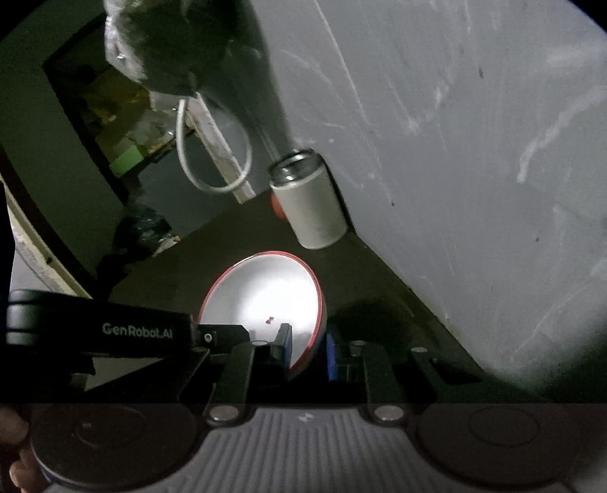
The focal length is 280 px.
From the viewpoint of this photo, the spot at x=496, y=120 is 7 centimeters away.
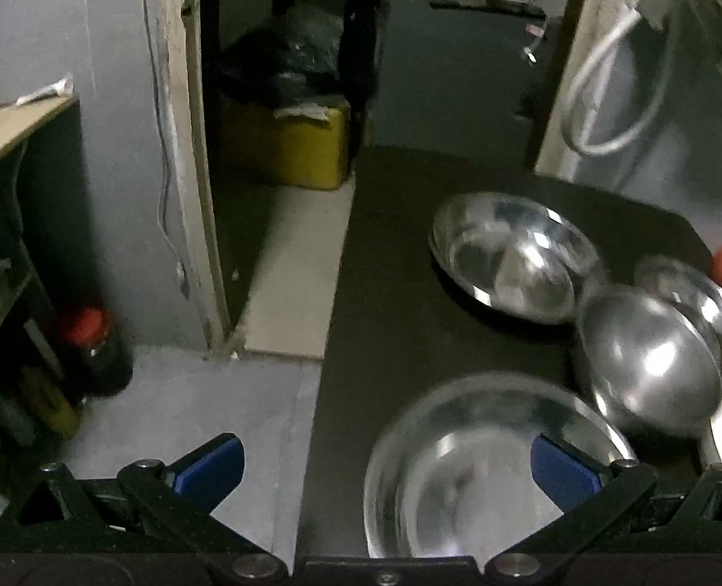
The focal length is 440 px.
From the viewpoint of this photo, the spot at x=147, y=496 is 8 centimeters away.
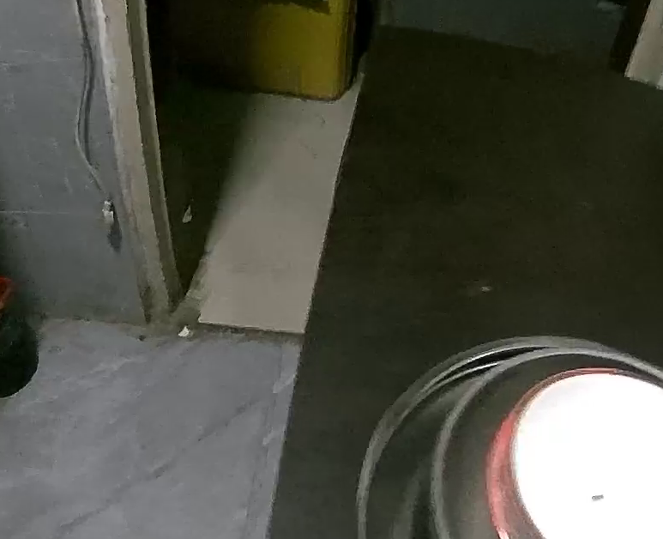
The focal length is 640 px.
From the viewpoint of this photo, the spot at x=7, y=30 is 79 centimeters away.
